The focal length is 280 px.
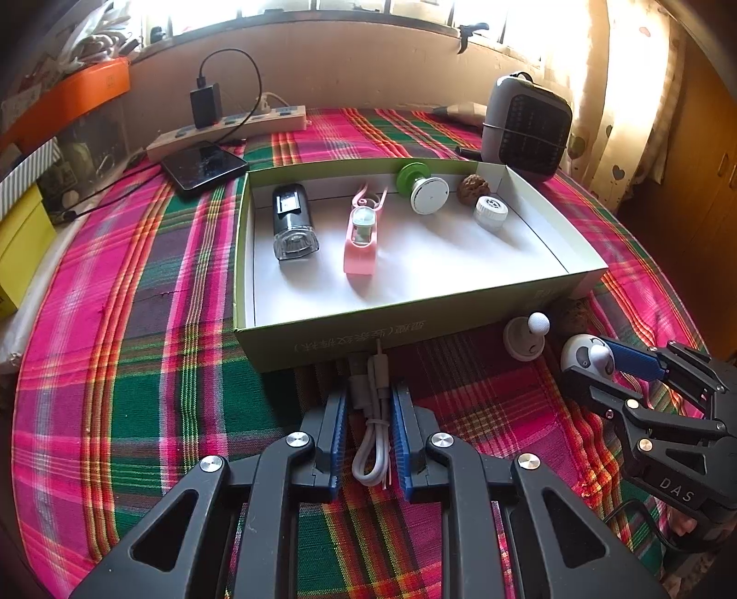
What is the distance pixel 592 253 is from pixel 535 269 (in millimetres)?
51

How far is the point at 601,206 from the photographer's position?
0.320 metres

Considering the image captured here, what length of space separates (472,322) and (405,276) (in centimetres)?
5.0

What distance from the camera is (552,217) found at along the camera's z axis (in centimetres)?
19.5

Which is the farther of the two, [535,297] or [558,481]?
[535,297]

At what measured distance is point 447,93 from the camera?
0.462m

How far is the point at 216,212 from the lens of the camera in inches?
7.96

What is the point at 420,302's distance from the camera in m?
0.113

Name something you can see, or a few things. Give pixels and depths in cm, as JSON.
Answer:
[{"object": "pink clip", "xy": [362, 235], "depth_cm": 16.4}, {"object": "power strip", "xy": [230, 126], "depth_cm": 29.9}, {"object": "green-sided box", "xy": [322, 338], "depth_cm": 11.5}, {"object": "green-and-white disc", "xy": [422, 186], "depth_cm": 19.1}, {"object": "small white jar", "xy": [489, 212], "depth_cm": 20.1}, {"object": "phone", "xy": [202, 166], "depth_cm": 24.2}]

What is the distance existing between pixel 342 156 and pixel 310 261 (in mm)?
172

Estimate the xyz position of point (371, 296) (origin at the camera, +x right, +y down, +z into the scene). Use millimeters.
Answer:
(2, -10, 159)

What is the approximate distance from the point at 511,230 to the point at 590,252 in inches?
2.91

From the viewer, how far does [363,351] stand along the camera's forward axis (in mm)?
133

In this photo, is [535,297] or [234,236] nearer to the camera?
[535,297]

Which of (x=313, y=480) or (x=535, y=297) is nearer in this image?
(x=313, y=480)

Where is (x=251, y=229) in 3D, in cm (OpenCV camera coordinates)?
(-7.9, -5.7, 17.5)

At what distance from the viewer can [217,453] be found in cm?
10.2

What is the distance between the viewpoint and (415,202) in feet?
0.657
